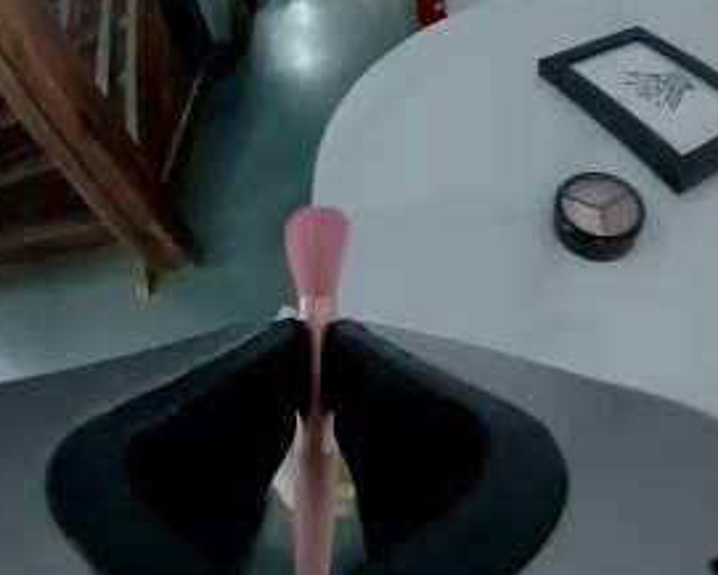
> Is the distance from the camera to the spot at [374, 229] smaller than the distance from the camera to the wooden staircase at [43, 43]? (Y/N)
Y
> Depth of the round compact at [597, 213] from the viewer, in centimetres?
20.3 centimetres
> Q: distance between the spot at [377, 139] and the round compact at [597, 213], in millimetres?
167 millimetres
